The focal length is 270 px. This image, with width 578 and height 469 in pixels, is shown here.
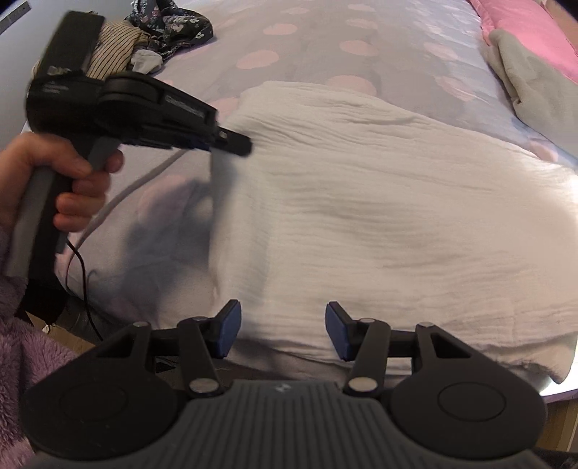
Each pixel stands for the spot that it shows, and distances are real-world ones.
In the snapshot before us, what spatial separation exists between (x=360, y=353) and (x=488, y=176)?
0.275 metres

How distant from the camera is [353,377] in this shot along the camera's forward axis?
61 mm

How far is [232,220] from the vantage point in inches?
8.49

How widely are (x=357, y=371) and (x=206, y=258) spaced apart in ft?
0.665

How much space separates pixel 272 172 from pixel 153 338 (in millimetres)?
191

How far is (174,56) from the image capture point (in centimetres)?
44.2

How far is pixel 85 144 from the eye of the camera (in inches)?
5.63

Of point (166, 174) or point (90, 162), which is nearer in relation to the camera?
point (90, 162)

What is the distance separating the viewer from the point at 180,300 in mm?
231

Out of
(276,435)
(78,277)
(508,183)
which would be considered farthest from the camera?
(78,277)

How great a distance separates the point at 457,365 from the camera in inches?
2.26

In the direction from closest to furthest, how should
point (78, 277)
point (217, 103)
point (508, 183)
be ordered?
point (508, 183) < point (78, 277) < point (217, 103)

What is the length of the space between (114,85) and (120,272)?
200 mm

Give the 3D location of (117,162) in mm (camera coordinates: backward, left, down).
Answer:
(-175, 130, -64)

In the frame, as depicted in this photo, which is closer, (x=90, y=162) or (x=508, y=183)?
(x=90, y=162)

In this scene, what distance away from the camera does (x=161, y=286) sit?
0.239 m

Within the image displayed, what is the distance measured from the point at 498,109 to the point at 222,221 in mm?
441

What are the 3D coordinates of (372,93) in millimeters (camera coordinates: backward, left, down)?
(-314, -119, -204)

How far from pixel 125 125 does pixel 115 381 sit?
0.524ft

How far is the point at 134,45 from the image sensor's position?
38.0 cm

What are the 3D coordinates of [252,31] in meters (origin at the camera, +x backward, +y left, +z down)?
(-0.448, 0.068, -0.457)

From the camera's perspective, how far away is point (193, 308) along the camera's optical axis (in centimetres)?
22.7

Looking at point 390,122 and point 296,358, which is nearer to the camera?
point 296,358
